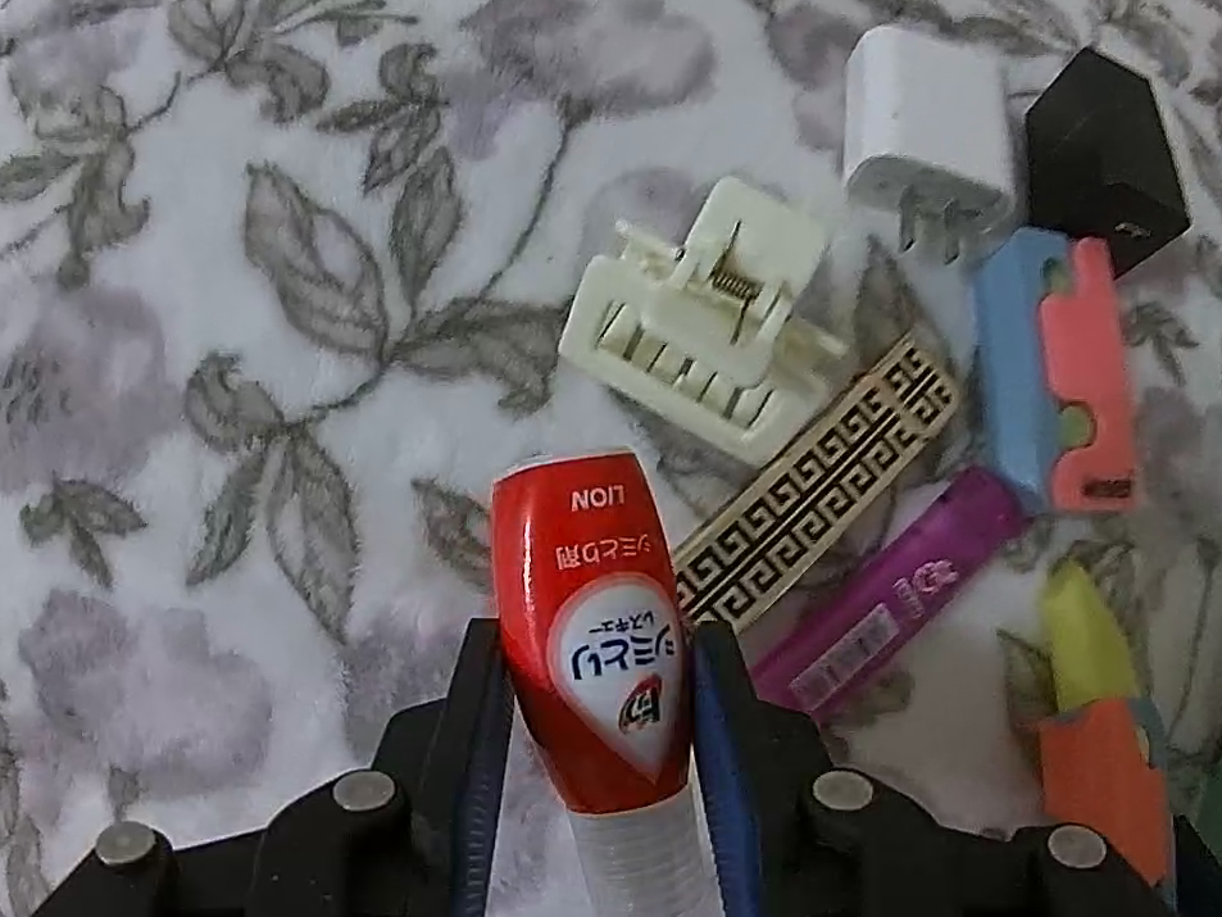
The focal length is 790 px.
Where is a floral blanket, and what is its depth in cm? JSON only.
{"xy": [85, 246], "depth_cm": 16.4}
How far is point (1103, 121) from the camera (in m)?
0.15
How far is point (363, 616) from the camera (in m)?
0.15
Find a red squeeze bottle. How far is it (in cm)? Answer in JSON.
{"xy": [584, 566], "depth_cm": 10.4}
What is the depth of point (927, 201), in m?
0.17
